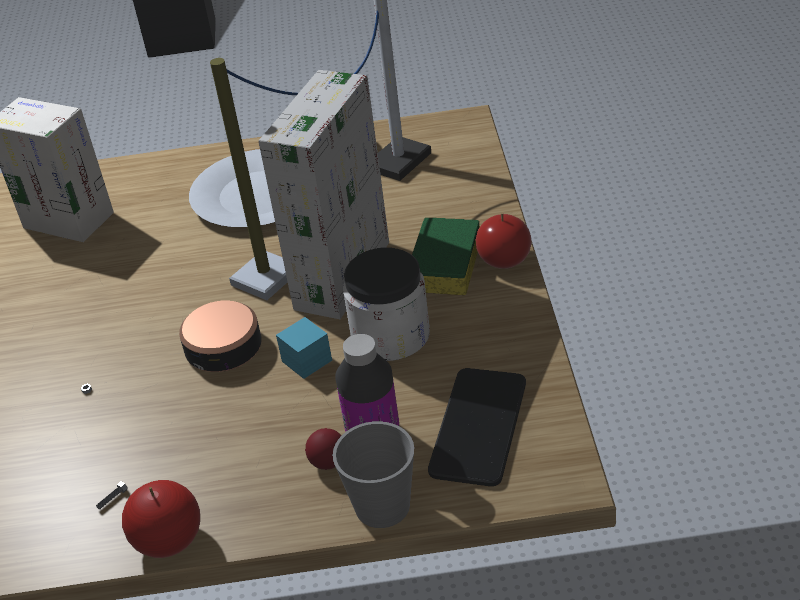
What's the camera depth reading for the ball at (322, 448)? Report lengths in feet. ~3.6 feet
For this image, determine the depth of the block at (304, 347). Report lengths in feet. ~4.0 feet
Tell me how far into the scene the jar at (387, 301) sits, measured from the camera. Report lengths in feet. ~3.9 feet
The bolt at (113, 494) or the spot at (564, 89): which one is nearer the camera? The bolt at (113, 494)
